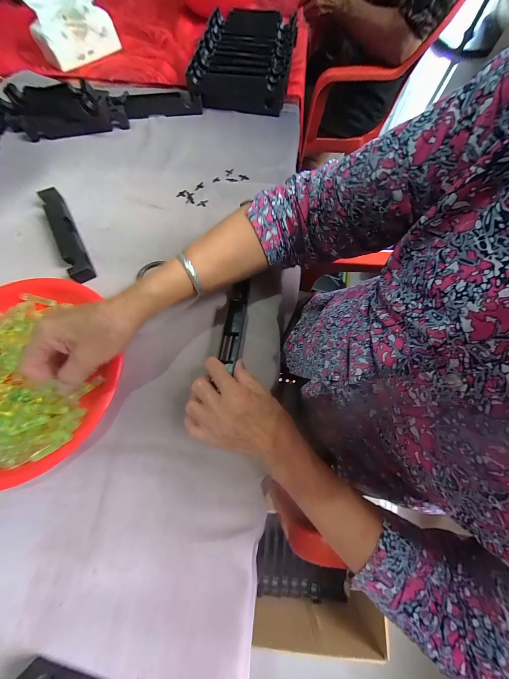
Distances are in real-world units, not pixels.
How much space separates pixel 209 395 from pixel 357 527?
0.625ft

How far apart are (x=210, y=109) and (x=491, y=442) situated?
706 millimetres

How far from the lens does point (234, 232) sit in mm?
252

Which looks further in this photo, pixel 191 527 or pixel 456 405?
pixel 191 527

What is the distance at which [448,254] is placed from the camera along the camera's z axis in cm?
18.3

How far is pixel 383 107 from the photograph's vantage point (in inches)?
29.23

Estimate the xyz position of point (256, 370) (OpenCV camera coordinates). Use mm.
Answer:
(3, 42, 315)

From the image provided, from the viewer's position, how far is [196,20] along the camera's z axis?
63.5 centimetres

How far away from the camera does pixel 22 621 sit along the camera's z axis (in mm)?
227

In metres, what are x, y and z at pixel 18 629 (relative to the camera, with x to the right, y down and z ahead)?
(-0.229, 0.281, 0.226)

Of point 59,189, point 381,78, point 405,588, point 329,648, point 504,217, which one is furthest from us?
point 381,78

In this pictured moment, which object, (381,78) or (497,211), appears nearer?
(497,211)

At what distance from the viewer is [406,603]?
20.3 cm

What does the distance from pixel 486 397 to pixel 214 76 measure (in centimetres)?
66.7

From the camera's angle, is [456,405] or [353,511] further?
[353,511]

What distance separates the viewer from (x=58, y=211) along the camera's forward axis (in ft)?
1.23

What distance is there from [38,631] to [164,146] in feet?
2.37

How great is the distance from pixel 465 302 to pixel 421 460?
0.441 ft

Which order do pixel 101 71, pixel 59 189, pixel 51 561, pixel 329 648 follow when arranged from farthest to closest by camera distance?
1. pixel 101 71
2. pixel 329 648
3. pixel 59 189
4. pixel 51 561

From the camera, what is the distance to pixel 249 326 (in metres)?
0.32

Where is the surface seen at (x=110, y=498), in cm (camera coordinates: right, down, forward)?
(-16.1, 17.8, 26.0)

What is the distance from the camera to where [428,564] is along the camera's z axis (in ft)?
0.70

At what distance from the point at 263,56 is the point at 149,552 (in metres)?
0.85
